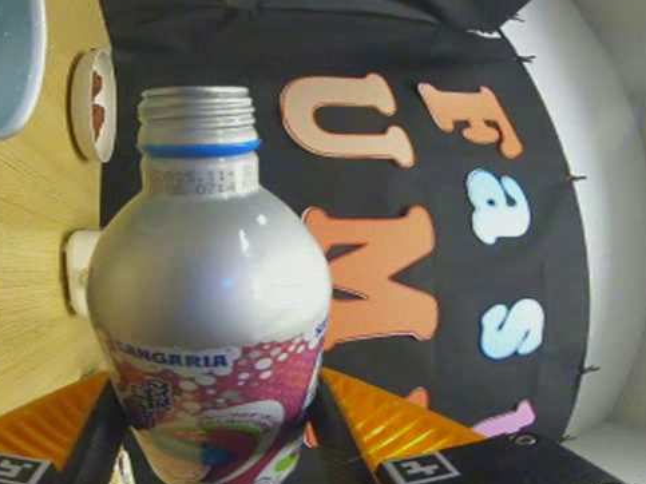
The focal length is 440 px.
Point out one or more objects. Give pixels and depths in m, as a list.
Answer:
- silver bottle [206,270]: 0.092 m

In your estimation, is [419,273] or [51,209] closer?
[51,209]

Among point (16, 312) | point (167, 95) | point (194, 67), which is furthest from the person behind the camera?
point (194, 67)

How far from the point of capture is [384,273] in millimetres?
948

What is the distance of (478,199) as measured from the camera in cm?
104.1

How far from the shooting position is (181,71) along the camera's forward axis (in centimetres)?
83.9

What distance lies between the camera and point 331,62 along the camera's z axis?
0.97m

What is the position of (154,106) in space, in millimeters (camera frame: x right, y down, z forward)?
(-37, -36, 90)

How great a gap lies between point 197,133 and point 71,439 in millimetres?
95

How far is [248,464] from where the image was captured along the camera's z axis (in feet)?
0.40

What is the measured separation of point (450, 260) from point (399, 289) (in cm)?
15.2

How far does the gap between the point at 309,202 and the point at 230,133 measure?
0.83 metres

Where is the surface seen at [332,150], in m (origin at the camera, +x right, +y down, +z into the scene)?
(0.026, -0.229, 0.952)

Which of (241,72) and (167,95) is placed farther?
(241,72)

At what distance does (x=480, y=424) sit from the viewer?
0.99m

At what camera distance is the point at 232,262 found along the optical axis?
0.10 meters

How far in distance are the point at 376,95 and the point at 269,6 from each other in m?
0.35

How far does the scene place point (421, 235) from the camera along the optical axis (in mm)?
982
